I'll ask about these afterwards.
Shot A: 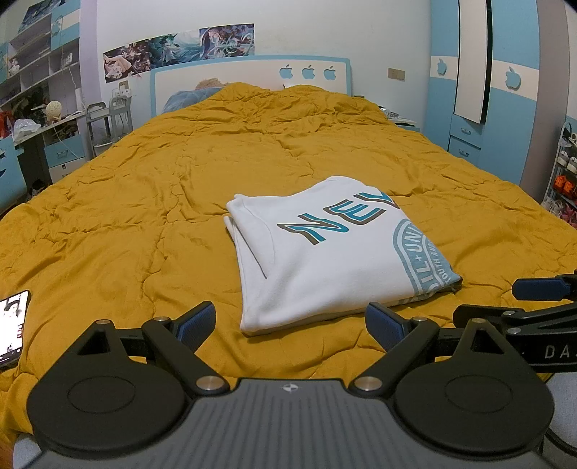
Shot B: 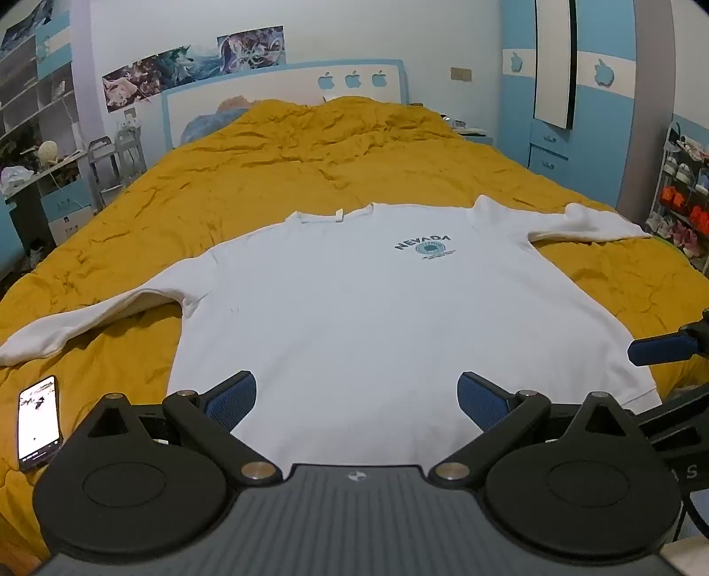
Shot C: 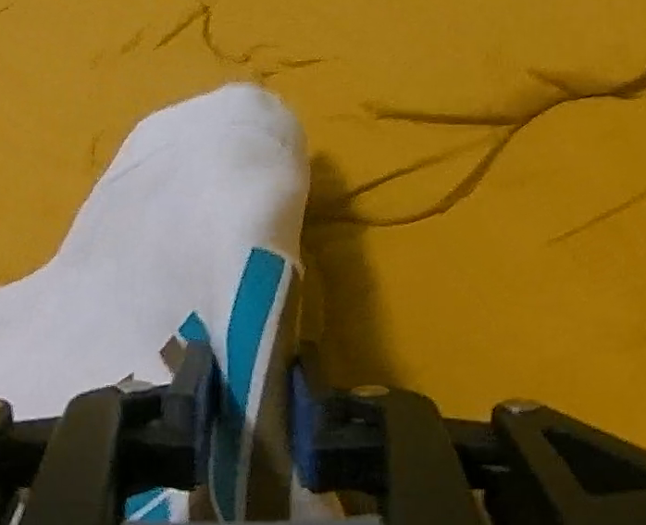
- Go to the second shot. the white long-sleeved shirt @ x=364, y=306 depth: 37.0 centimetres
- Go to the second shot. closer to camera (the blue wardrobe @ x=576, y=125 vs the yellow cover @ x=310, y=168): The yellow cover
